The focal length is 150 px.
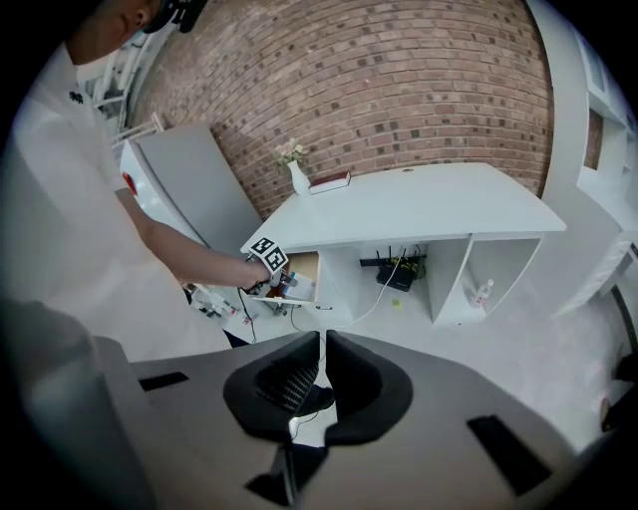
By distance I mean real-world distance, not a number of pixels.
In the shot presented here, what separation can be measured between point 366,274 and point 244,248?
1.038 metres

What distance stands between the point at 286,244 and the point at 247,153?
0.925 metres

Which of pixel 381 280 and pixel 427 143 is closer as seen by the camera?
pixel 427 143

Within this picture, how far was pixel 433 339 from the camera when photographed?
0.725 m

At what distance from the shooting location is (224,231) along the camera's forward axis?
99.3 cm

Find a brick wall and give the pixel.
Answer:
(399,90)

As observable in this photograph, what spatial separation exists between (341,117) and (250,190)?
92.8 centimetres

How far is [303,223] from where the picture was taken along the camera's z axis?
2.195 feet

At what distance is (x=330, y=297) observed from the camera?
831mm

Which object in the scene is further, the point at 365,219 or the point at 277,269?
the point at 365,219

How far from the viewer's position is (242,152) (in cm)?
97.8

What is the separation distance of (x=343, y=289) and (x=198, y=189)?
1145mm

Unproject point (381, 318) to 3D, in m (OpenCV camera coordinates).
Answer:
(0.479, 0.470, 0.979)

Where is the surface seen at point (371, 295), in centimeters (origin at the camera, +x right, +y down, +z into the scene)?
(45.3, 33.9, 113.8)

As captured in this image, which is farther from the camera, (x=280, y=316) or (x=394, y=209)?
(x=280, y=316)

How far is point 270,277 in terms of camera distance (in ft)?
1.334

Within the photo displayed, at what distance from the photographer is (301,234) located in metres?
0.610

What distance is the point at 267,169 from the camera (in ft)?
3.407
